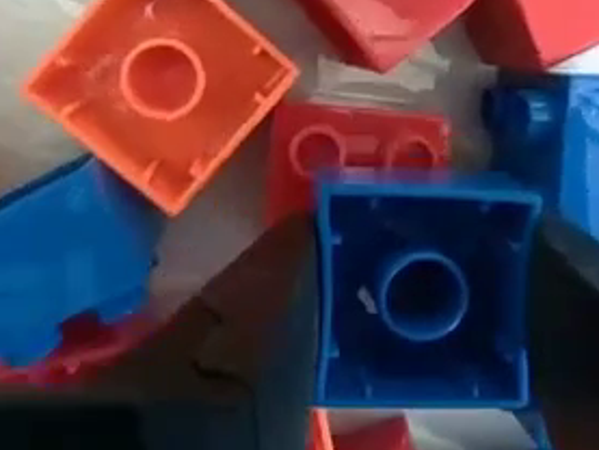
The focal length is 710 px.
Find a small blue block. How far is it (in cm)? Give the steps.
Pixel: (44, 260)
Opposite edges: (2, 197), (67, 319)
Apparent size = √((67 − 2)² + (319 − 197)²) = 138 px
Actual size ≈ 2.1 cm
Distance from the camera = focal length × actual size / apparent size = 710 × 2.1 / 138 = 10.8 cm
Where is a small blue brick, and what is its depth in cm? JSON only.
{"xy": [578, 128], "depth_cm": 11.4}
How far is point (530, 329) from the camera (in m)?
0.093
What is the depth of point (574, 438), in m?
0.081
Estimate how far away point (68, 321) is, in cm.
11.2
